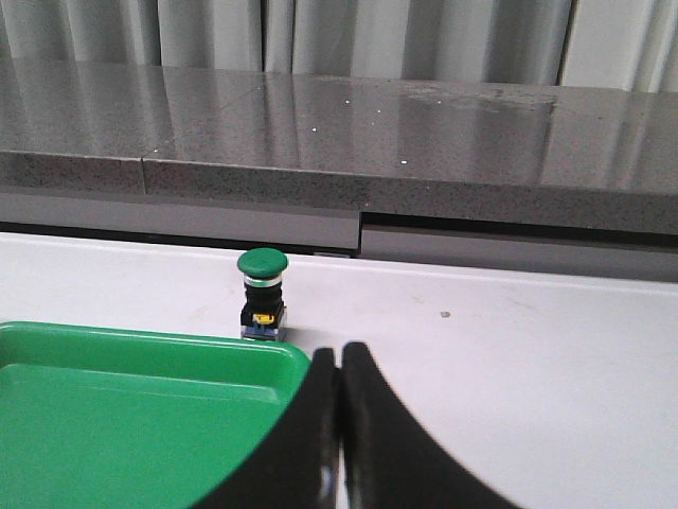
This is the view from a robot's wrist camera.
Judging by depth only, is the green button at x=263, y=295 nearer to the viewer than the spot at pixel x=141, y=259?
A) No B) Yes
B)
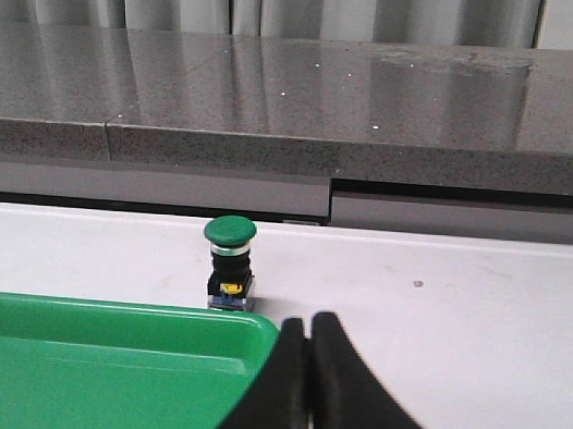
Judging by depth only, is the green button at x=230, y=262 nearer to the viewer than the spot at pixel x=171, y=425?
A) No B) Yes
A)
